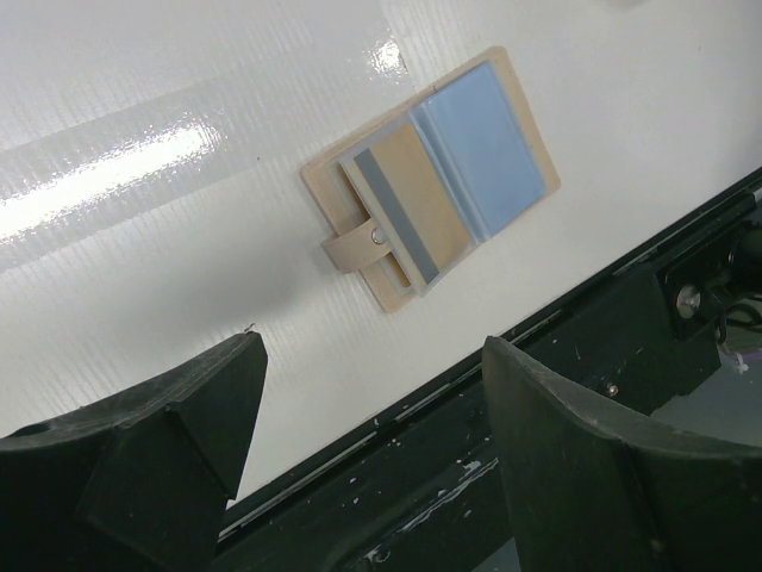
will need to grip the card holder at [419, 187], how wide is it
Report lengths in cm. A rough figure will do. Don't use digits. ten centimetres
Estimate how far from the lens the card holder at [419, 187] is. Report lengths in cm. A rough figure will do. Don't use digits. twenty-eight centimetres
